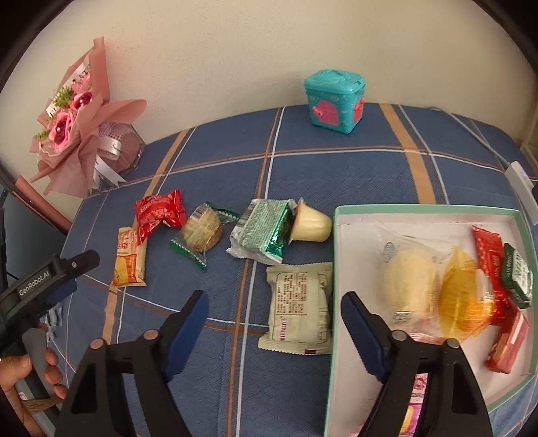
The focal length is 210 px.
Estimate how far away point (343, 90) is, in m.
0.211
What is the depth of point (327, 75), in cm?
22.8
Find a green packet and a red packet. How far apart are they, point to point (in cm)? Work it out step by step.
Green packet: pixel (260, 234), depth ≈ 19.2 cm
Red packet: pixel (154, 210), depth ≈ 23.9 cm
Difference in the image plane ≈ 14.8 cm
Depth difference = 23.9 - 19.2 = 4.7 cm
Total distance = sqrt(difference in the image plane^2 + depth difference^2) = sqrt(14.8^2 + 4.7^2) = 15.5 cm
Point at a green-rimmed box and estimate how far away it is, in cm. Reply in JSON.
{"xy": [353, 390], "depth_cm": 13.5}
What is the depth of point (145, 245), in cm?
25.5
